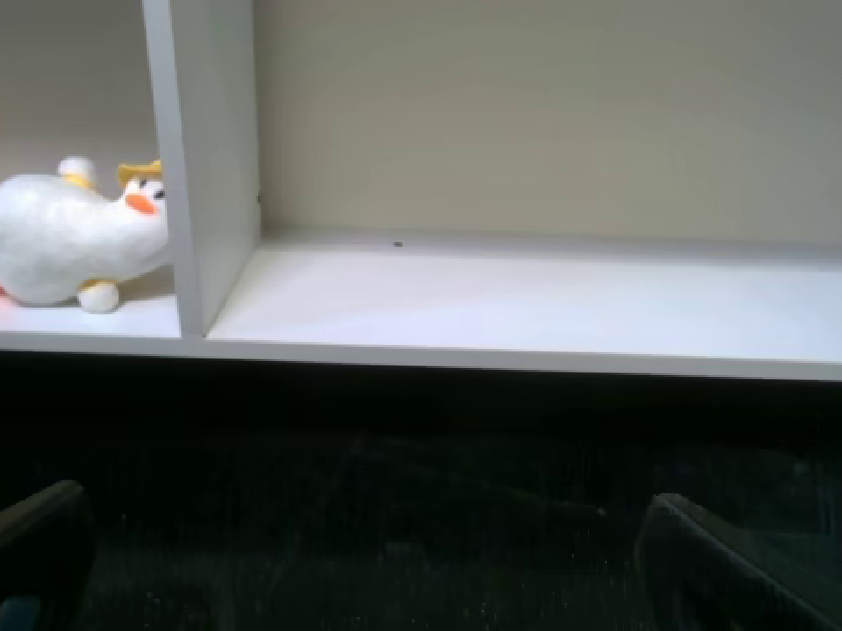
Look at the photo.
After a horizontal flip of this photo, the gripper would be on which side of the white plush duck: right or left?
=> left
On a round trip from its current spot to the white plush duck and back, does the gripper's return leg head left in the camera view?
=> no
